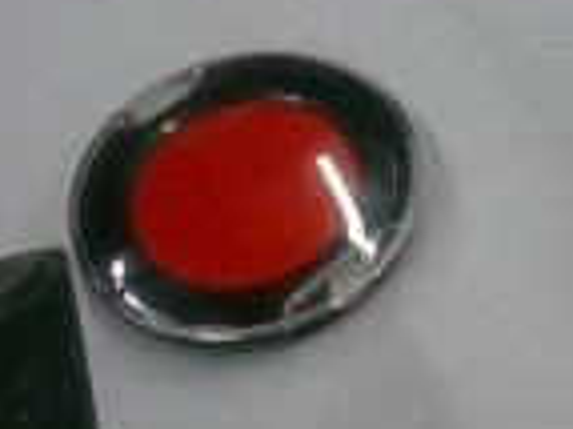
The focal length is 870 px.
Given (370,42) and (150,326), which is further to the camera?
(370,42)

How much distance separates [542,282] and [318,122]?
2.02 inches

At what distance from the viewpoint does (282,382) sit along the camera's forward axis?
14.2cm

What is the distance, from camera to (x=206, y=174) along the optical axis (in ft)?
0.53

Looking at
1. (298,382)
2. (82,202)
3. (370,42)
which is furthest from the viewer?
(370,42)

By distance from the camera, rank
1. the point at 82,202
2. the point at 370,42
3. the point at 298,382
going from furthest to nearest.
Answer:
the point at 370,42
the point at 82,202
the point at 298,382

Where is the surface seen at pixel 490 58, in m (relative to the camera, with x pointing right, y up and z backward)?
(0.041, 0.031, -0.174)

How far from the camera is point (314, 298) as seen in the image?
0.14 metres

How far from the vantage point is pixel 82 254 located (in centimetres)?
15.6

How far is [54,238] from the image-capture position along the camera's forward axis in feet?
0.55

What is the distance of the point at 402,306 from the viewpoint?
145mm

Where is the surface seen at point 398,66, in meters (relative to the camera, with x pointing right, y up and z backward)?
(0.023, 0.030, -0.177)

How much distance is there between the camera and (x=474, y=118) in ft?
0.54

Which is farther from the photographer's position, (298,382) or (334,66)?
(334,66)

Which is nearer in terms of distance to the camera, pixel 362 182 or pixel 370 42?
pixel 362 182

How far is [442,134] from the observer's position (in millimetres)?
165

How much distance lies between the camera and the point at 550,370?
13.2cm

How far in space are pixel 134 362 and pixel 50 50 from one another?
0.08m

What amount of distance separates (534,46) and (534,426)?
0.268ft

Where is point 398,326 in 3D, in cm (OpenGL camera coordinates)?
(1.9, -1.9, -14.3)

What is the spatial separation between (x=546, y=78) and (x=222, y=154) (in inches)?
2.52

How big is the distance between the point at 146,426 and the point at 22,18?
0.10 meters
